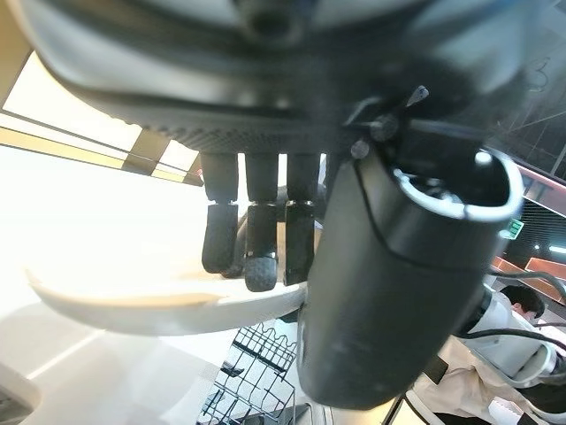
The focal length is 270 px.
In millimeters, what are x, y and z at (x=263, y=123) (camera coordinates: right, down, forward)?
(-7, -23, 62)

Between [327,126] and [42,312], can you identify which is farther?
[42,312]

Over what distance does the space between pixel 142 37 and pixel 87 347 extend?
0.864ft

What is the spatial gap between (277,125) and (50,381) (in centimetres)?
24.2

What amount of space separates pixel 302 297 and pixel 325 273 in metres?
0.042

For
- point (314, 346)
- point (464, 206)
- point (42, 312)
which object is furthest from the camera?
point (42, 312)

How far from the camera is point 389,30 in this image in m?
0.048

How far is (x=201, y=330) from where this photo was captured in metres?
0.104

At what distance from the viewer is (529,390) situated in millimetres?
307

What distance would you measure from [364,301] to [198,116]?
5.5cm

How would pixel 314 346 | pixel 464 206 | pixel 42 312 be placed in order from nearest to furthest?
pixel 464 206
pixel 314 346
pixel 42 312

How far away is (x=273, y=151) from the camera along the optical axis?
77mm

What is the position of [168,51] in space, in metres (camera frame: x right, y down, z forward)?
(-0.023, -0.032, 0.050)

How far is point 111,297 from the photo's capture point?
0.331 ft

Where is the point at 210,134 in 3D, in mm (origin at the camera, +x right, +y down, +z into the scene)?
(-21, -23, 68)

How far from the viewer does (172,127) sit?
64mm

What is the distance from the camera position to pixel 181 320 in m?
0.101

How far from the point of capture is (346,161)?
0.206ft

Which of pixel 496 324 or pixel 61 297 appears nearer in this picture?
pixel 61 297

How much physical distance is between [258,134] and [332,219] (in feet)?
0.092

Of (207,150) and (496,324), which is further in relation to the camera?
(496,324)

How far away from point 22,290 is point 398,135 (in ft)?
1.093

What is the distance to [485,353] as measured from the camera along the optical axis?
0.968 feet
